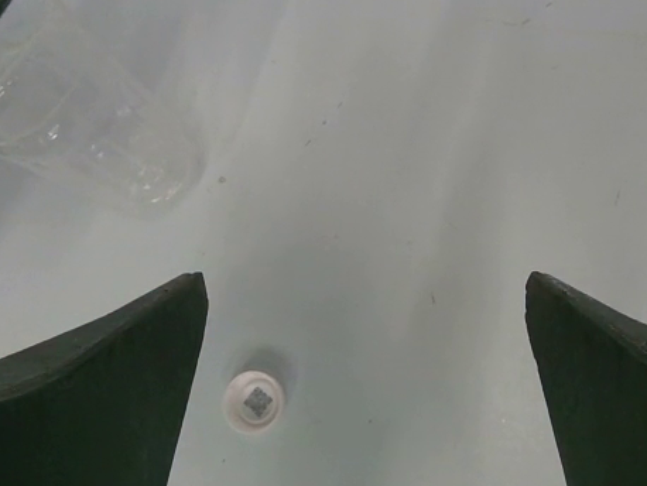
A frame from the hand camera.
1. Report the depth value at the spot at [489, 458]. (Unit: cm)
26.5
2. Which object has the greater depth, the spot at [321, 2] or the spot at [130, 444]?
spot at [321, 2]
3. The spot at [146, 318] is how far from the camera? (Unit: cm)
11.6
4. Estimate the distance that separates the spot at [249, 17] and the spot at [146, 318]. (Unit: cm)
30.4
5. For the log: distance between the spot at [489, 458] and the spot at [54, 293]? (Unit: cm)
25.9
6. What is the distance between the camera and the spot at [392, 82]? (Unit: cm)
33.6
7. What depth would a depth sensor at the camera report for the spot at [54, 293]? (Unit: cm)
33.6
